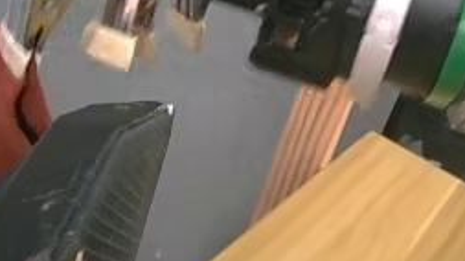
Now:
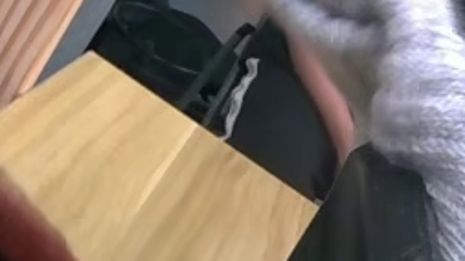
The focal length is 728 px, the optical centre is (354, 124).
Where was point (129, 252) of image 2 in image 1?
out of view
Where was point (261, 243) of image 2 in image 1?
out of view
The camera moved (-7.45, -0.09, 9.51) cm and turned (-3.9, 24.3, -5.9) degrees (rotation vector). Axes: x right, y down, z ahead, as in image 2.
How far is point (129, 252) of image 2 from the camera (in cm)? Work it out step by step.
In image 1: out of view, so can't triangulate
Depth ~ 45.6 cm
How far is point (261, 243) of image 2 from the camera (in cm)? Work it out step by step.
In image 1: out of view, so can't triangulate
Depth ~ 55.0 cm
